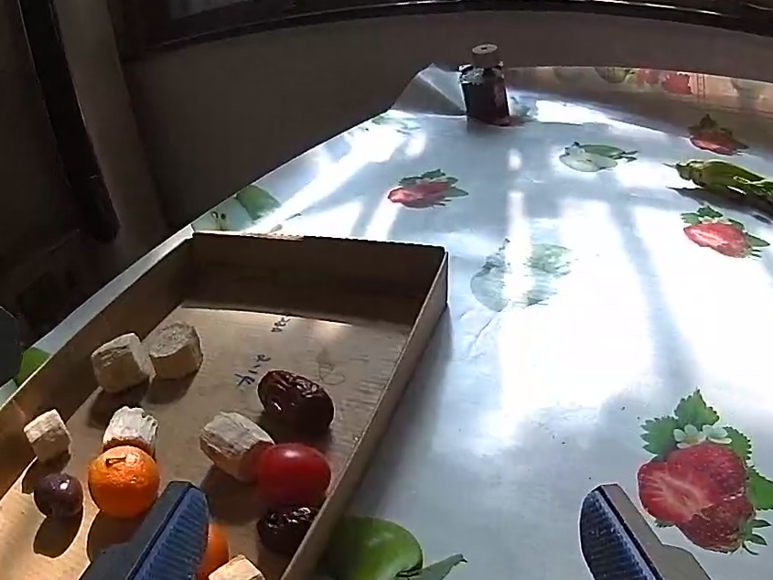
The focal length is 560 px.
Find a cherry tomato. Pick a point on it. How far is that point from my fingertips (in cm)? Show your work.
Where the fingertips would meet: at (396, 491), depth ≈ 12.9 cm
Cherry tomato: at (291, 470), depth ≈ 23.0 cm
Ahead = object depth − fingertip depth = 23.0 − 12.9 = 10.1 cm
Right of the fingertips ≈ -4.4 cm
Down from the fingertips ≈ 2.0 cm
Straight-line distance = √(ahead² + right² + down²) = √(10.1² + (-4.4)² + 2.0²) = 11.2 cm
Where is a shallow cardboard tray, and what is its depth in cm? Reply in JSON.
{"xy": [342, 313], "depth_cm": 35.8}
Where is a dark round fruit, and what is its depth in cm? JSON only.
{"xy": [281, 528], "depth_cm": 21.7}
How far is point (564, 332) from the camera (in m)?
0.32
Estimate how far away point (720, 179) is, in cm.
44.2
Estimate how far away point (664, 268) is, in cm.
36.4
